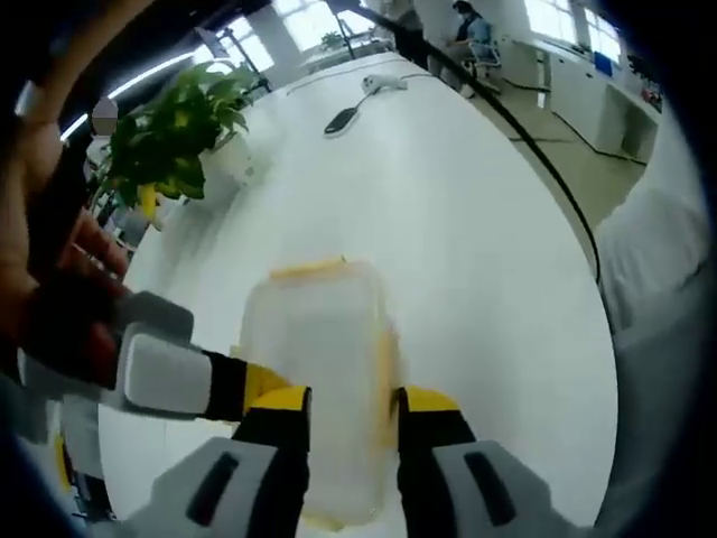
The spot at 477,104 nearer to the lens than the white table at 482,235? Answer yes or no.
no
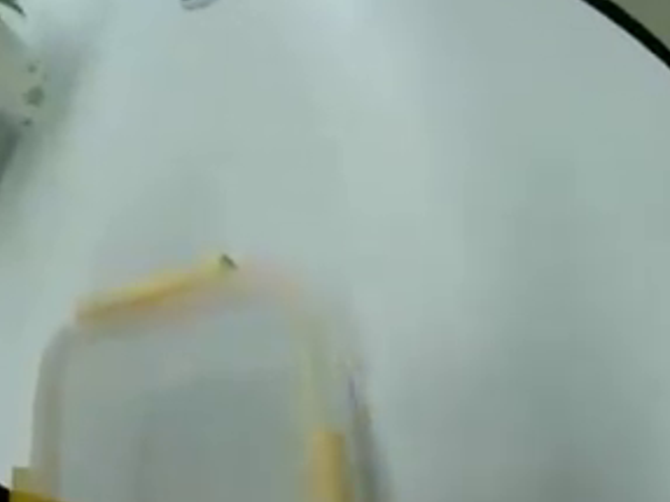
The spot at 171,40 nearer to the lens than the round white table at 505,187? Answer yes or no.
no
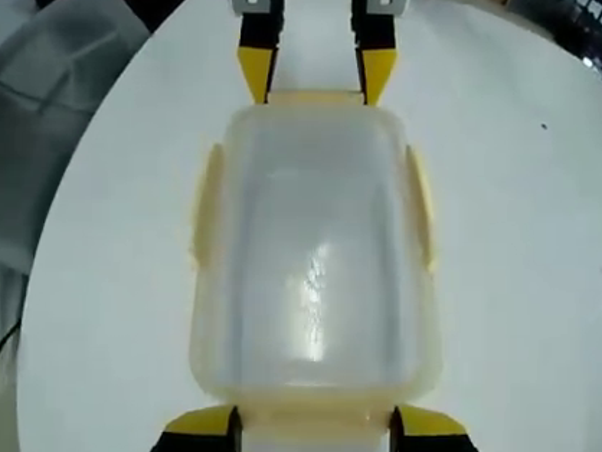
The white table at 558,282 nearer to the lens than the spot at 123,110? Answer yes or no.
yes
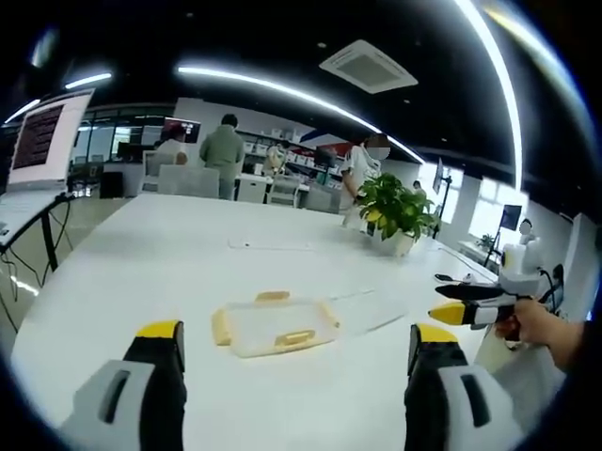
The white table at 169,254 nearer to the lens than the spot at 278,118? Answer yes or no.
yes
